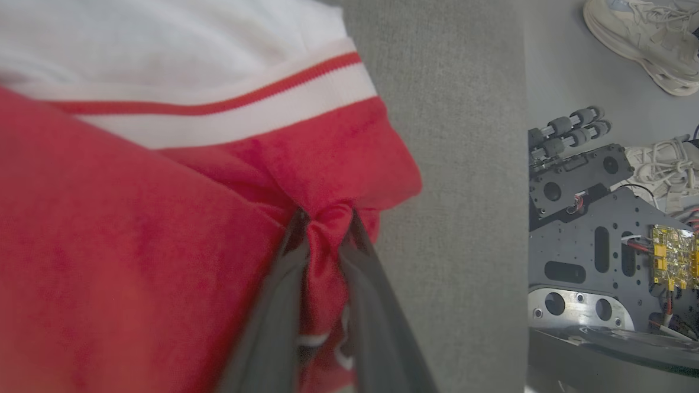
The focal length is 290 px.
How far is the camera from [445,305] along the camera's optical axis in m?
0.131

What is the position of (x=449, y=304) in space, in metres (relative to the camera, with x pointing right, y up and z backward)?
(0.045, -0.048, -0.131)

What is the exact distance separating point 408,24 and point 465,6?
40 mm

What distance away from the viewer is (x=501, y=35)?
164mm

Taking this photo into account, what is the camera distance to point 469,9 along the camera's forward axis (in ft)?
0.529

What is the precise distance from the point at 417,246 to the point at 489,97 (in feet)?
0.300

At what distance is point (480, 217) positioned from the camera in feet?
0.473

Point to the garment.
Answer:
(136, 224)

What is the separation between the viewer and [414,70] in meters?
0.146

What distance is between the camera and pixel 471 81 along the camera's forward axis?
15.4cm

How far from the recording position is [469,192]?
14.4 cm

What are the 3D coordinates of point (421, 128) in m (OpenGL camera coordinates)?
(0.035, 0.033, -0.142)

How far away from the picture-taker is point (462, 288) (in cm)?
13.5

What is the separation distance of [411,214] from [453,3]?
0.404ft

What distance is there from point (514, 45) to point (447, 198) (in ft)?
0.346
